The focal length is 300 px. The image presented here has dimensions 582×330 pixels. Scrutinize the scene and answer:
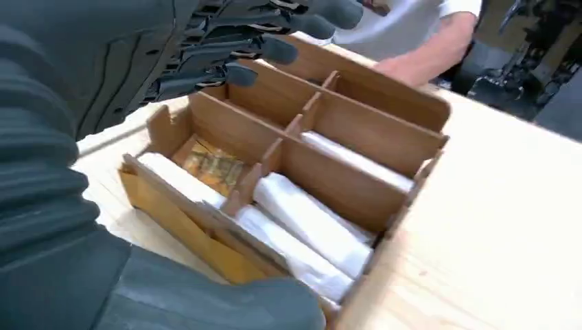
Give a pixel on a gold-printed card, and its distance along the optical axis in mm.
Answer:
(213, 165), 252 mm

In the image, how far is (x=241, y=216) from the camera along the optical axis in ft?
0.689

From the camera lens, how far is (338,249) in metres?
0.196

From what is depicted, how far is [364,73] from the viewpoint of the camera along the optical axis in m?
0.264

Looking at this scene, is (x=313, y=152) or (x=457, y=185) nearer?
(x=313, y=152)

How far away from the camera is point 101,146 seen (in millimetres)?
318

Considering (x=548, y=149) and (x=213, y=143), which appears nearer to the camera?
(x=213, y=143)

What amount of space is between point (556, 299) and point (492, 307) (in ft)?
0.240

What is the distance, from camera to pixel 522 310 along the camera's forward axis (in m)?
0.260

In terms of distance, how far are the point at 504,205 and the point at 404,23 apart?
0.564m

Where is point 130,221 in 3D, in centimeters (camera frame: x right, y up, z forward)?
(-13.8, -4.7, 25.9)

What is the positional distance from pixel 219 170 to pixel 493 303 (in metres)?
0.265

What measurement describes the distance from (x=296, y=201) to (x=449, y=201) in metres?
0.227

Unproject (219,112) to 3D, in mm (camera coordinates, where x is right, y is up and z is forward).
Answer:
(-57, 44, 241)

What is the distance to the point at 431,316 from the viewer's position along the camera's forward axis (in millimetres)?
241

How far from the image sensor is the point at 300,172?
22.9 cm

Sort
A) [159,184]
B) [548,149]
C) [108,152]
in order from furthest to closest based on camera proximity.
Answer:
[548,149]
[108,152]
[159,184]

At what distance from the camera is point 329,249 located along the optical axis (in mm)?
196
